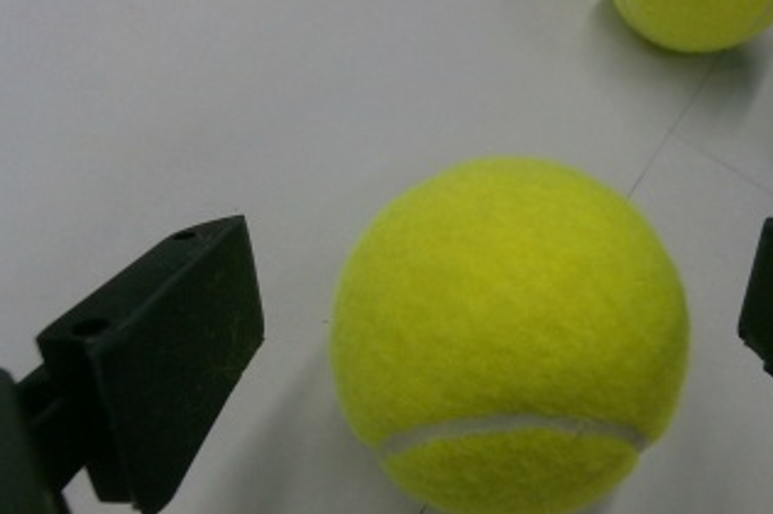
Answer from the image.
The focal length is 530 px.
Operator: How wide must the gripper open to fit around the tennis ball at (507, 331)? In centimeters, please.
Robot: 5.8cm.
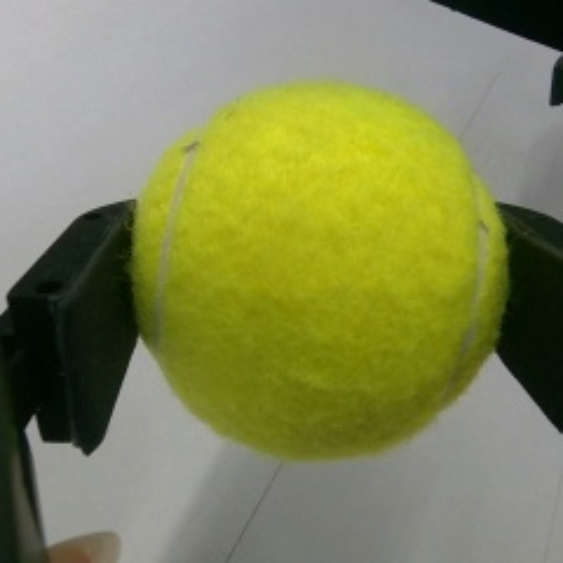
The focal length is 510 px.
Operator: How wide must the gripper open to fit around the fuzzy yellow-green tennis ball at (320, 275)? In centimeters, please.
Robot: 5.1cm.
